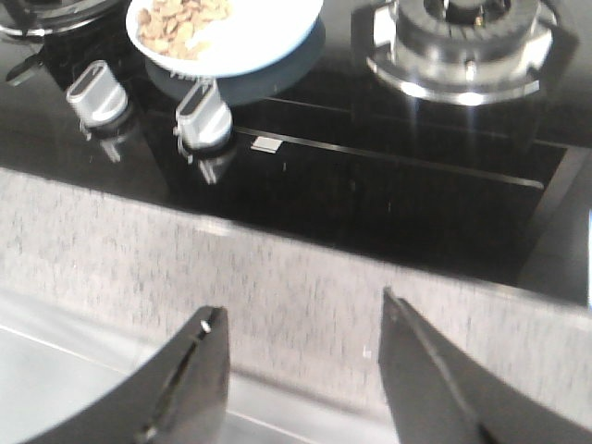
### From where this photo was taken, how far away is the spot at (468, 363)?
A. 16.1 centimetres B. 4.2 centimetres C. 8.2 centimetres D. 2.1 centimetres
C

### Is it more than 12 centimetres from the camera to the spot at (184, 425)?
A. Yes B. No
B

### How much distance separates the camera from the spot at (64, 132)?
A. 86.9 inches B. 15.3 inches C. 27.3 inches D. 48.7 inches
B

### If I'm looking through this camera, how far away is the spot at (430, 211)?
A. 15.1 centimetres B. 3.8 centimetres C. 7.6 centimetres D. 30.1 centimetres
D

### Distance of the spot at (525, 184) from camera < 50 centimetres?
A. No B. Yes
B

